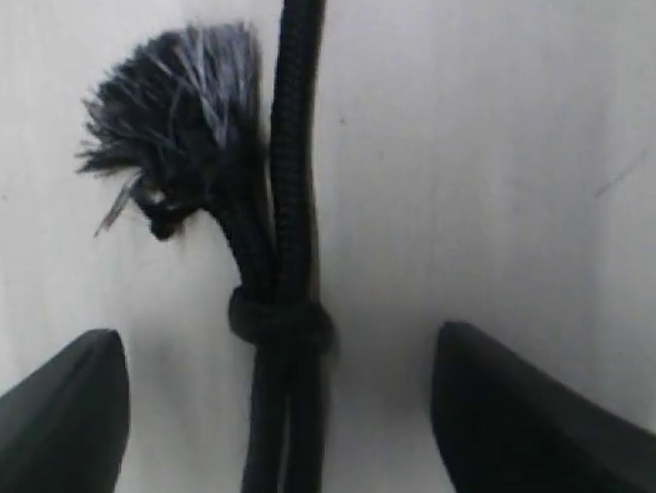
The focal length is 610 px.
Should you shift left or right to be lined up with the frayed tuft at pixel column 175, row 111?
left

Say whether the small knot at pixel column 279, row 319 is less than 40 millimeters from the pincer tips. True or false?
True.

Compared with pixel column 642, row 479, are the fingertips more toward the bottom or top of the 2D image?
Top.

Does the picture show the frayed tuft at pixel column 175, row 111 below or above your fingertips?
Above.

